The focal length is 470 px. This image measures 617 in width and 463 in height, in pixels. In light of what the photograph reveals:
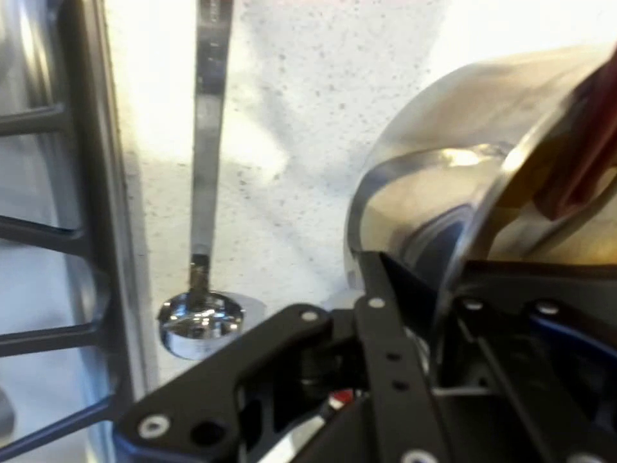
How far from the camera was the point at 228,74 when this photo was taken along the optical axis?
0.911 feet

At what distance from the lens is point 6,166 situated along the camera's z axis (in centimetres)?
25.8

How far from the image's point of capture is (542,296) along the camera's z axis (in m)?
0.14

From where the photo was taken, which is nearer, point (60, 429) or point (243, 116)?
point (243, 116)

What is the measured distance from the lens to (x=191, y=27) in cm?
26.0

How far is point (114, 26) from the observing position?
24.8cm

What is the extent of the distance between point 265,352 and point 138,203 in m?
0.22

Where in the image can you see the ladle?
(209, 154)

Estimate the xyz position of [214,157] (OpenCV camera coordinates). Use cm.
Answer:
(-5.9, -4.7, 29.8)

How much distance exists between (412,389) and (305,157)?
24.4 cm

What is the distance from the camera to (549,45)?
335 mm

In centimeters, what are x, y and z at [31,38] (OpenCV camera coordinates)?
(-14.1, -9.8, 23.6)

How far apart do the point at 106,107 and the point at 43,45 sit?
0.04m

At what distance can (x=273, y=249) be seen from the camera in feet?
1.12

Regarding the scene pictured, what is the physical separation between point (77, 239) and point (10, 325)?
0.344 ft

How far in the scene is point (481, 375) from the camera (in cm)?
9.3

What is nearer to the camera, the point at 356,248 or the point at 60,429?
the point at 356,248
